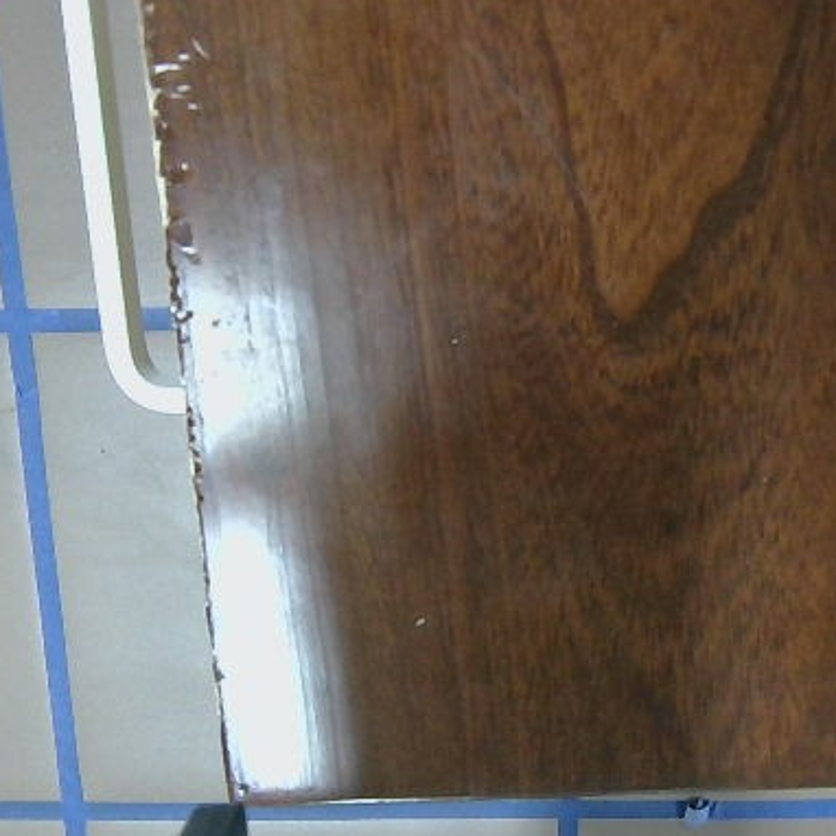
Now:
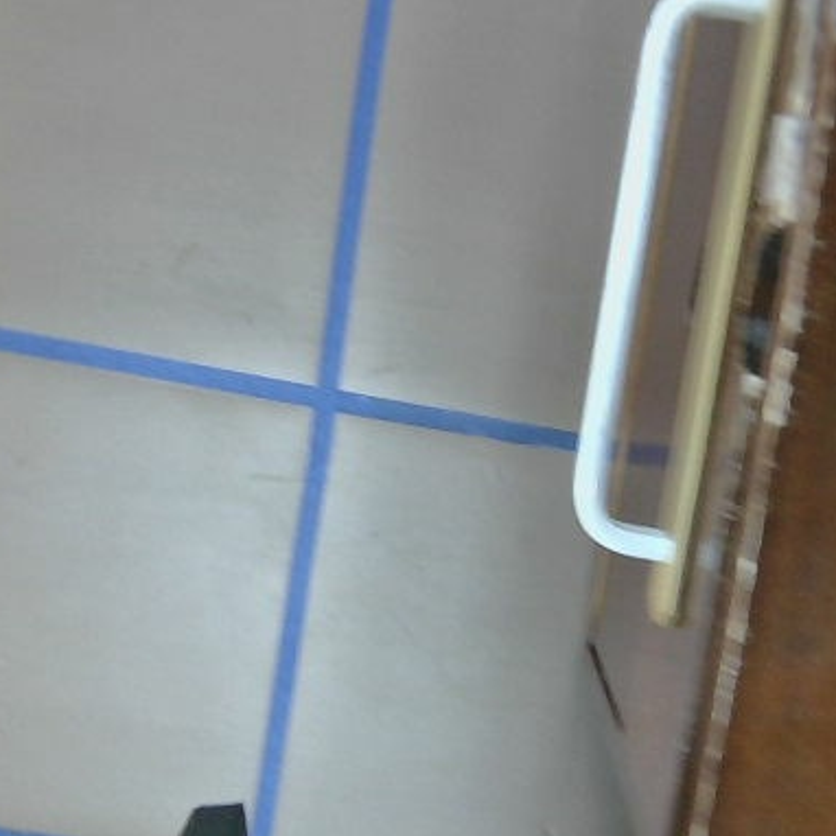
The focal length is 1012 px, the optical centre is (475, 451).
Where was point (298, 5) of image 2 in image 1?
out of view
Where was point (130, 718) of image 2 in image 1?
out of view
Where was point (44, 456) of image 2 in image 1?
out of view
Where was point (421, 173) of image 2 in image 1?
[49, 65]
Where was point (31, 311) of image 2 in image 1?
out of view
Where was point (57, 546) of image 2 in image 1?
out of view
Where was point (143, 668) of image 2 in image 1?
out of view
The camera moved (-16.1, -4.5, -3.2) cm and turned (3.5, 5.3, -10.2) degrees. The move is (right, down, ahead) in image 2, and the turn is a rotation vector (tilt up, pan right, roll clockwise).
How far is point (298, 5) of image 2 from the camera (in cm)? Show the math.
Match in image 1: out of view, so can't triangulate
Estimated depth: about 43.3 cm
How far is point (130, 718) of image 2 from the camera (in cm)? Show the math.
Match in image 1: out of view, so can't triangulate
Estimated depth: about 47.4 cm
